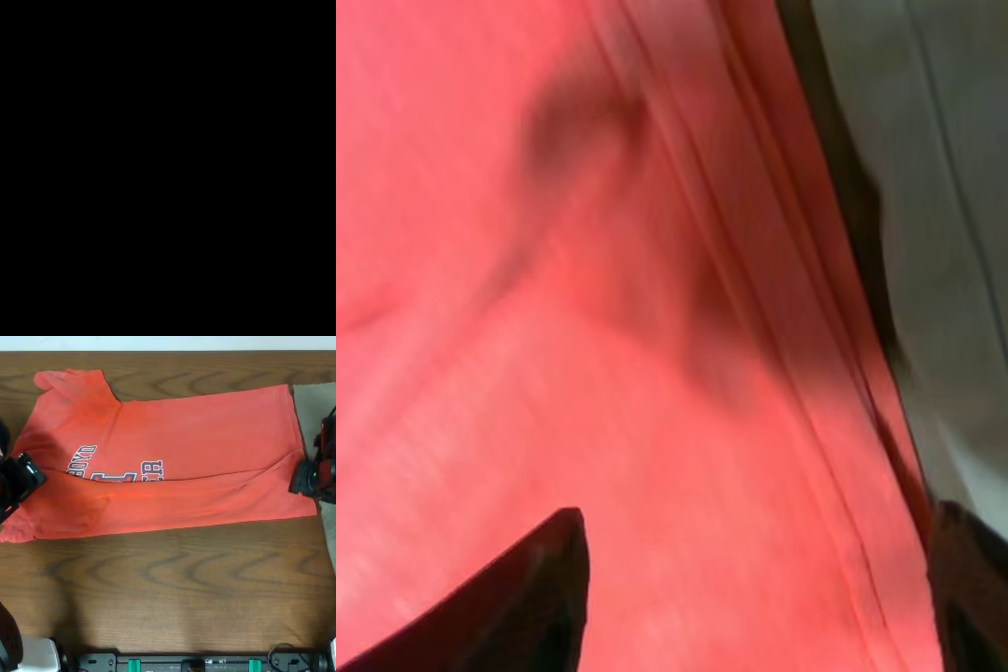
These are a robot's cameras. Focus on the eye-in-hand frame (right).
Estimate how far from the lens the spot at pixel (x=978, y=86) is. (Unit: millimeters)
109

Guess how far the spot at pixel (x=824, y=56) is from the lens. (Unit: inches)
5

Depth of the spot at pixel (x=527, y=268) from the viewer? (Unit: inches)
6

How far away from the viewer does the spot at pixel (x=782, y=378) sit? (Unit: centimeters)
13

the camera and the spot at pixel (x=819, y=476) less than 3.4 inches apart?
No.

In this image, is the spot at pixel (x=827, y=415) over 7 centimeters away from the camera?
Yes.

